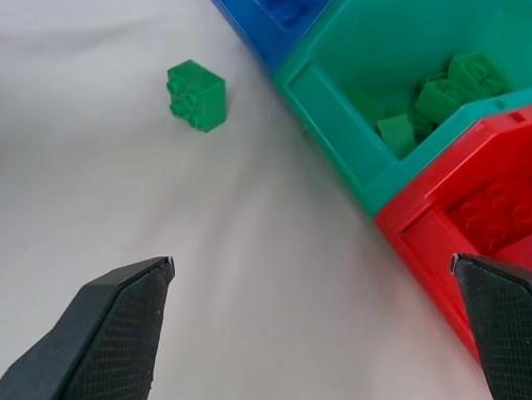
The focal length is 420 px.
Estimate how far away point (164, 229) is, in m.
0.218
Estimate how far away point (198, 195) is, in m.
0.234
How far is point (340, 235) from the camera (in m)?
0.231
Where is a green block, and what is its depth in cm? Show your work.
Position in the image: (197, 90)
Edge pixels: (169, 79), (226, 113)
Apparent span = √((226 - 169)² + (113 - 79)²) = 66 px
Actual span ≈ 3.9 cm
Depth = focal length × actual span / apparent span = 420 × 3.9 / 66 = 24.8 cm
